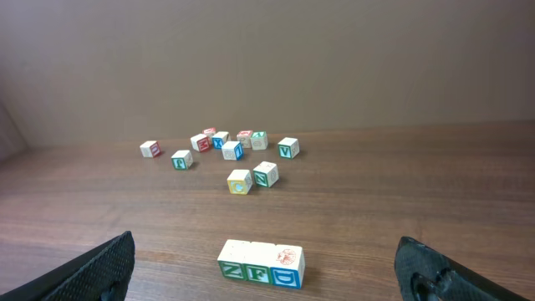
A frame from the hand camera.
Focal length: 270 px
sensor-to-yellow-edged cube distance - 43.8cm.
the yellow-edged cube lateral side vs the fingertips - Left.
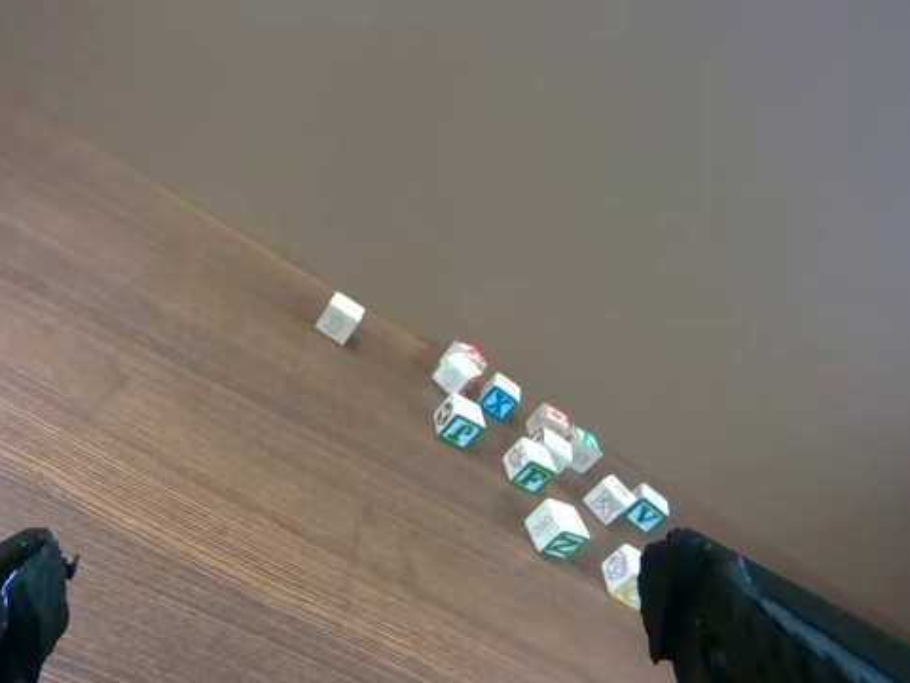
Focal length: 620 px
sensor-to-lone cube near column 340, row 315 distance - 53.3cm.
the lone cube near column 340, row 315 lateral side vs the fingertips - Left.
